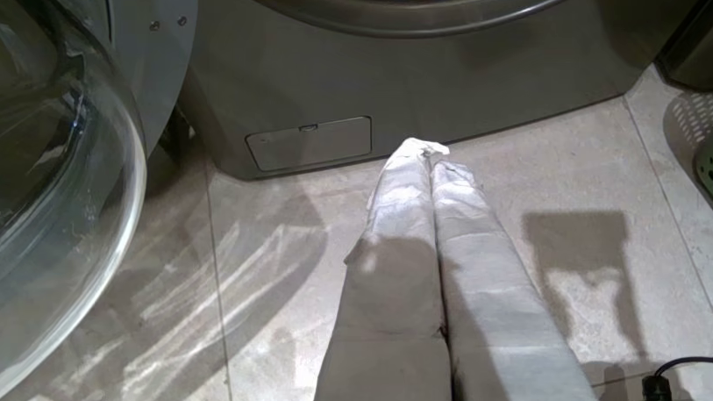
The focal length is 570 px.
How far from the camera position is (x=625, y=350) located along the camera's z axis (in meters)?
0.736

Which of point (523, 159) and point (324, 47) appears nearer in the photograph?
point (324, 47)

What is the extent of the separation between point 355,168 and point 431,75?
229 mm

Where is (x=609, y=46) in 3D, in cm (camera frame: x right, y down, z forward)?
(32.0, -19.3, 70.5)

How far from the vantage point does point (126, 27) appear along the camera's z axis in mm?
376

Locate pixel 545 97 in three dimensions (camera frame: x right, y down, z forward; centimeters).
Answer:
(26.6, -14.4, 78.7)

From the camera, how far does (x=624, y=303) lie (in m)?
0.759

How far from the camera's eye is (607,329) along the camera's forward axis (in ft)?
2.449

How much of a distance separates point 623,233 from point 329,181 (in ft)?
1.404

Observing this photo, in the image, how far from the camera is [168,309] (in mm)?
778

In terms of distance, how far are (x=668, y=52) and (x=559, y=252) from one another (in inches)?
14.36

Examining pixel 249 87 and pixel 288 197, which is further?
pixel 288 197

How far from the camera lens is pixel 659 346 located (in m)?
0.736

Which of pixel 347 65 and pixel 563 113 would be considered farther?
pixel 563 113

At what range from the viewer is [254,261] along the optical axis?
2.625ft

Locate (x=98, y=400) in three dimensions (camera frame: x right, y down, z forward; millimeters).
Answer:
(-329, 256, 737)

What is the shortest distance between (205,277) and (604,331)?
0.545 metres

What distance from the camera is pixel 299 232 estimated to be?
2.671 feet

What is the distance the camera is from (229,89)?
610 mm

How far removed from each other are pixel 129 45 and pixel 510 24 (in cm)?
39.7

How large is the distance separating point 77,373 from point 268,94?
0.450m
